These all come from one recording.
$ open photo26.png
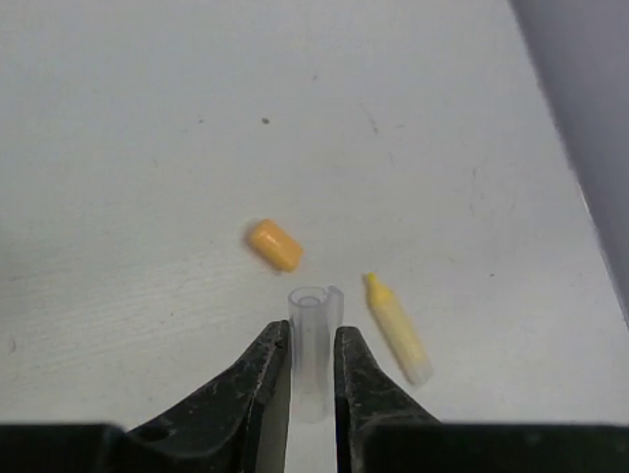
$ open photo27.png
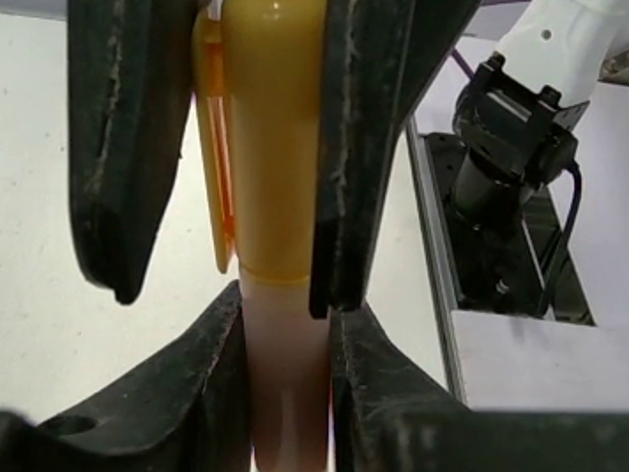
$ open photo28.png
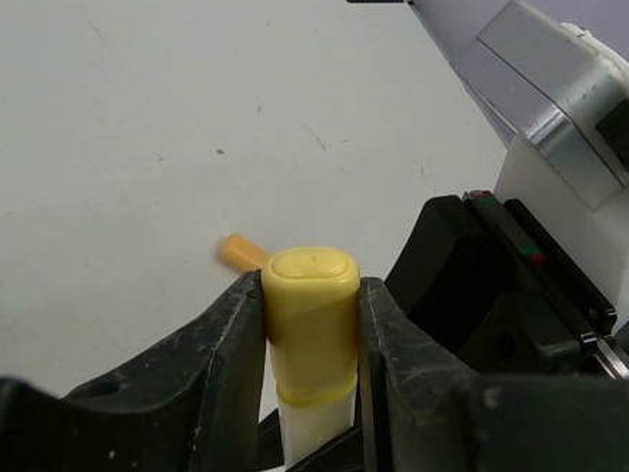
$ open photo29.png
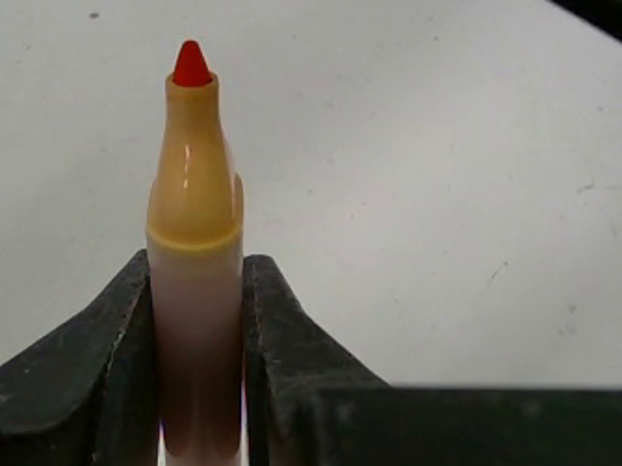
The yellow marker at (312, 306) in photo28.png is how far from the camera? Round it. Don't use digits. thirteen centimetres
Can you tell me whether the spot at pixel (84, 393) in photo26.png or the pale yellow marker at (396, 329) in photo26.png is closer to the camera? the spot at pixel (84, 393) in photo26.png
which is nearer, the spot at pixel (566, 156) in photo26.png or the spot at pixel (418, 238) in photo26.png the spot at pixel (418, 238) in photo26.png
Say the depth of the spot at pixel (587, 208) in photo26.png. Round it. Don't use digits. sixty-four centimetres
